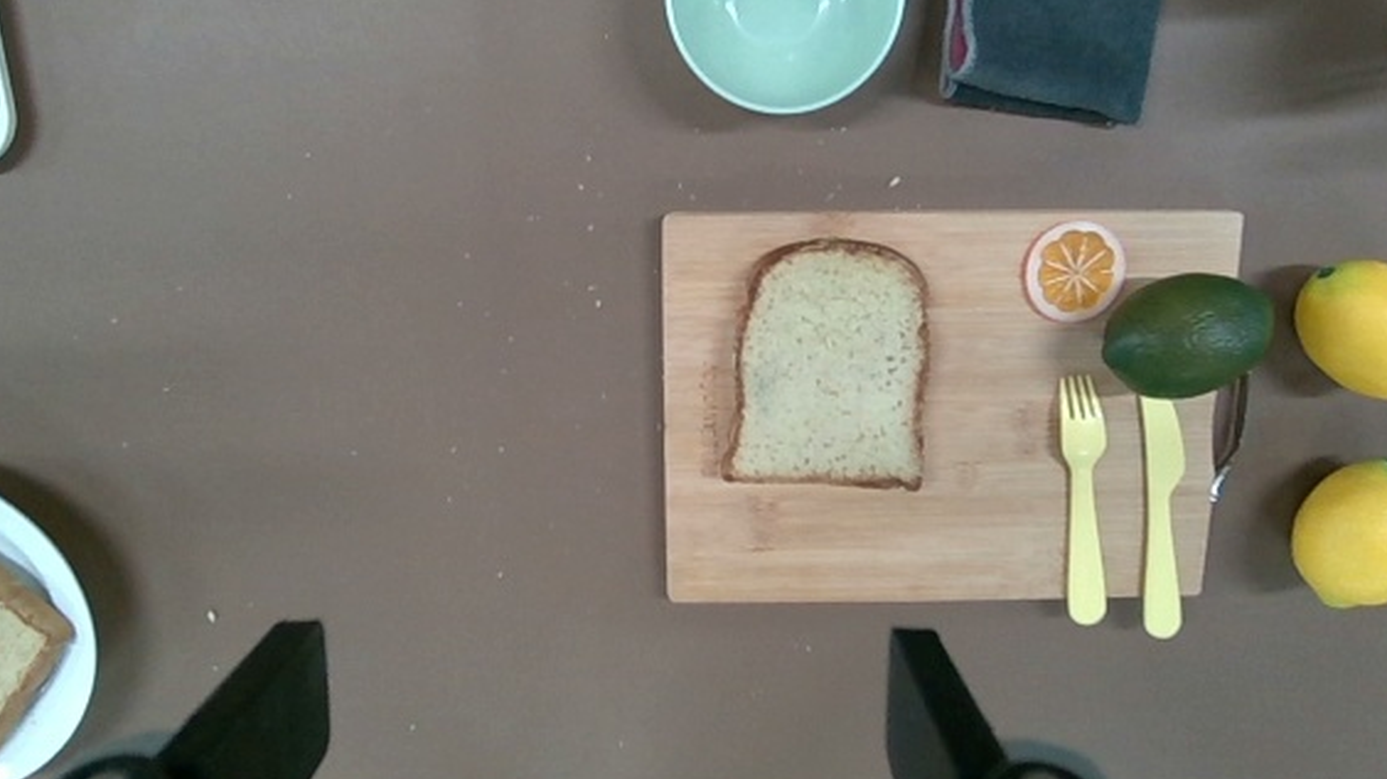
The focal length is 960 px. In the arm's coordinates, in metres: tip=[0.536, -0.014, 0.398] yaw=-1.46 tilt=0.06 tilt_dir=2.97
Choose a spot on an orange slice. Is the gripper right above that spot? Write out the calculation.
Orange slice: pixel (1075, 269)
Going straight down, the gripper lands at: (665, 290)
Gap right in the image ≈ 0.233 m
Gap up in the image ≈ 0.011 m
Image right, in the arm's axes = (cos(yaw), sin(yaw)) = (cos(-1.46), sin(-1.46)) = (0.111, -0.994)
Image up, in the arm's axes = (-sin(yaw), cos(yaw)) = (0.994, 0.111)
Move = gap right × image right + gap up × image up = 0.233 × (0.111, -0.994) + 0.011 × (0.994, 0.111) = (0.037, -0.230) m
Target = tip + move = (0.536, -0.014) + (0.037, -0.230) = (0.573, -0.244) m
Distance to move = √(0.037² + (-0.230)²) = 0.233 m
Lined up (within 0.02 m)? 0.233 ≥ 0.02, so no
